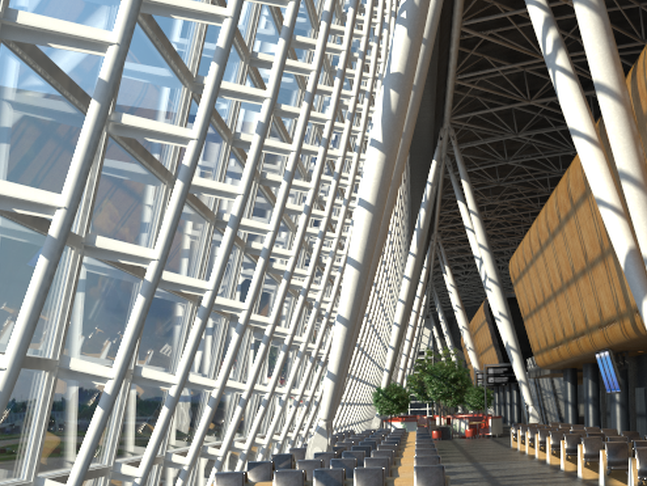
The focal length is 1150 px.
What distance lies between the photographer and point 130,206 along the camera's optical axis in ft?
39.5

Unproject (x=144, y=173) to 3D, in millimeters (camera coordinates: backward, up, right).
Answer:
(-12363, 706, -1867)

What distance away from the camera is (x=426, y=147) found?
186 feet

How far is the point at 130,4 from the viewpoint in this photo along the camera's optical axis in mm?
7872

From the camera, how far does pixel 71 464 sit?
1158 centimetres

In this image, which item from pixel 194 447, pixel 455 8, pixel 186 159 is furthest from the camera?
pixel 455 8

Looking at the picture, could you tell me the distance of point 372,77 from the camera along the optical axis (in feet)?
79.9

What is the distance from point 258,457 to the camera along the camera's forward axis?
23474 millimetres

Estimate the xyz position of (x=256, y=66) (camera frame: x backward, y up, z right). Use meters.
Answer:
(-16.23, 2.36, -0.91)

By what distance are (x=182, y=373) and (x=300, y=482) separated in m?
3.13

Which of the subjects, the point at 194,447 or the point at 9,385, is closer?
the point at 9,385

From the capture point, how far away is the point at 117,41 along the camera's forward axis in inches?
309

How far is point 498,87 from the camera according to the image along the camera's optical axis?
54.4m

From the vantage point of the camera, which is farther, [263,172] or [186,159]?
[263,172]

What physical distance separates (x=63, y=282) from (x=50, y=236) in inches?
108

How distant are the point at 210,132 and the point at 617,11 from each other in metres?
37.7

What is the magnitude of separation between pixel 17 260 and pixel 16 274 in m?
0.12

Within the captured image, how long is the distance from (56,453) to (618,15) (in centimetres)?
4313

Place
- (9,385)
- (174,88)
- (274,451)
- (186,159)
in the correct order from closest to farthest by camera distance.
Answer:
1. (9,385)
2. (186,159)
3. (174,88)
4. (274,451)

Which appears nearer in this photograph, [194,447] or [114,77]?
[114,77]

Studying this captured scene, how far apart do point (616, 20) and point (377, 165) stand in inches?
1234

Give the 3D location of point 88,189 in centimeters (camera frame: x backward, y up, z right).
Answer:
(-1057, 46, -210)

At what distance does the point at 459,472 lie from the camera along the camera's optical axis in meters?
27.8
